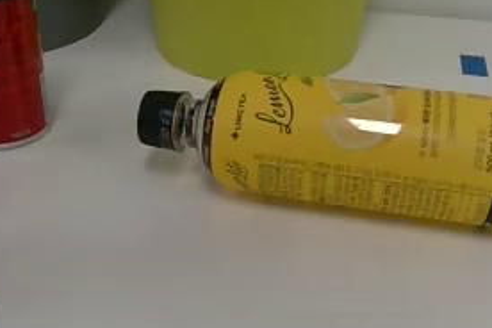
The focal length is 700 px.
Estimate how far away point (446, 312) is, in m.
0.298
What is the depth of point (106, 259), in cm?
32.0
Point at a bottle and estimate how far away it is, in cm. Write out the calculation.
Pixel: (391, 150)
Edges: (340, 206), (355, 82)
Apparent size = sqrt((355 - 340)^2 + (206 - 82)^2) = 125 px
Real size ≈ 6.1 cm
Depth = focal length * real size / apparent size = 700 * 6.1 / 125 = 34.2 cm
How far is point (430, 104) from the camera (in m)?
0.333
